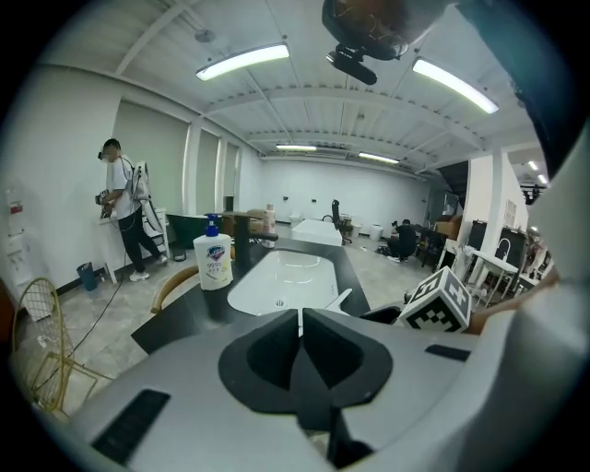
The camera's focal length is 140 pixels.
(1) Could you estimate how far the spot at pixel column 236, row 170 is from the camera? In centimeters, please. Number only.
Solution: 381.6
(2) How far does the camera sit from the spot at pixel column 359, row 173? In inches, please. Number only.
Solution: 162.5
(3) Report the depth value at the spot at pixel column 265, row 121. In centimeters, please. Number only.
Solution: 271.1
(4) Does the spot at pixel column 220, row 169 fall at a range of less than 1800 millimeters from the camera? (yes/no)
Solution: no
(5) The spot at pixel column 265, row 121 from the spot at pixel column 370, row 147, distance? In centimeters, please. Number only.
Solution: 271.7
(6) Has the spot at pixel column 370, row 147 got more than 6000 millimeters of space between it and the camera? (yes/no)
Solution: no
